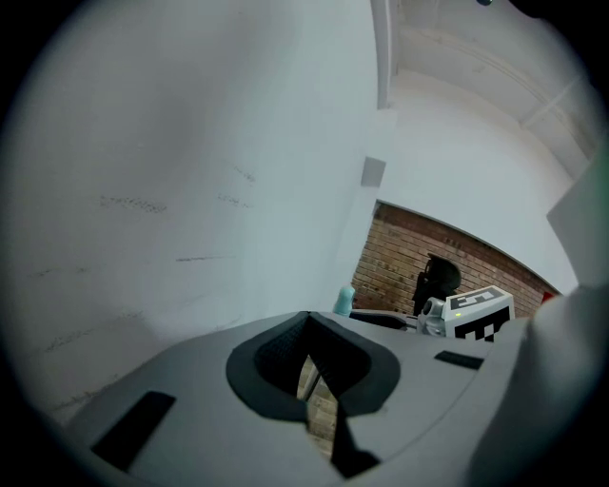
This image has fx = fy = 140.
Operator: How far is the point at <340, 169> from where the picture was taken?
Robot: About 17.2 inches.
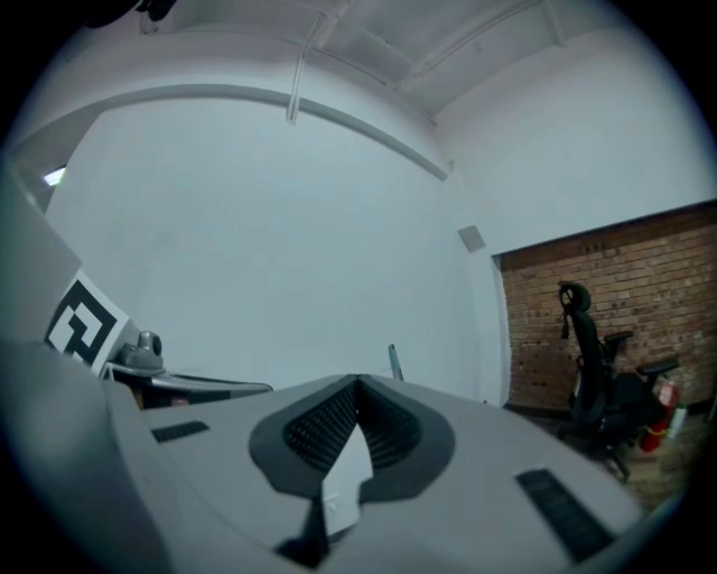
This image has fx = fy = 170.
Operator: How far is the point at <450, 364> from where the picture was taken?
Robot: About 34.0 inches.
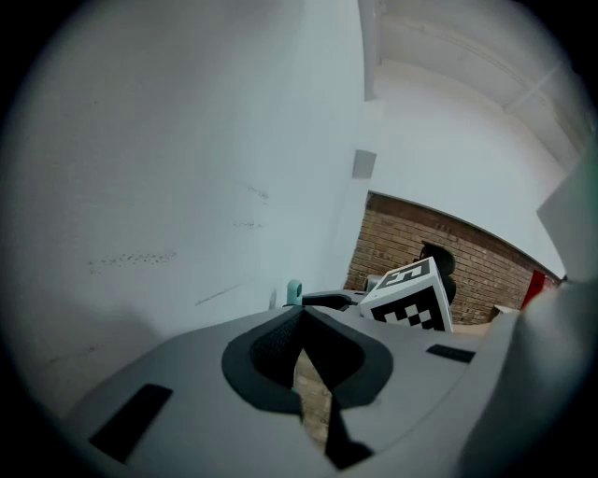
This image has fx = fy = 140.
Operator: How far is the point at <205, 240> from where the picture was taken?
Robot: About 3.3 inches.
